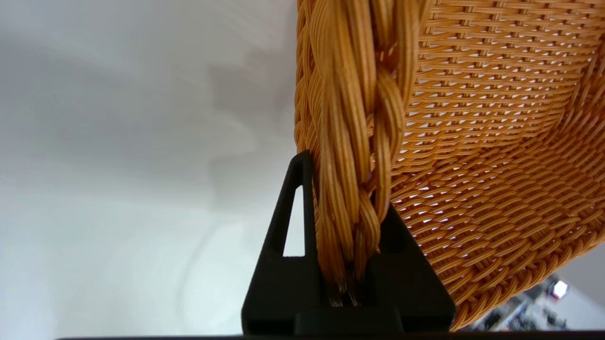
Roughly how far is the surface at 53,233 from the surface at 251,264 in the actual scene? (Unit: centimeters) It comes to 16.9 cm.
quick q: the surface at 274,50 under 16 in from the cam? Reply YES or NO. YES
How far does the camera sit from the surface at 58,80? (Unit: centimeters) It's 14.3 cm away.
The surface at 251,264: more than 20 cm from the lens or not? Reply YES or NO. YES
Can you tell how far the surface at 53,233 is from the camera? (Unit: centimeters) About 18.1 cm from the camera.
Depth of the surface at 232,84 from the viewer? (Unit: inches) It's roughly 7.6 in from the lens.
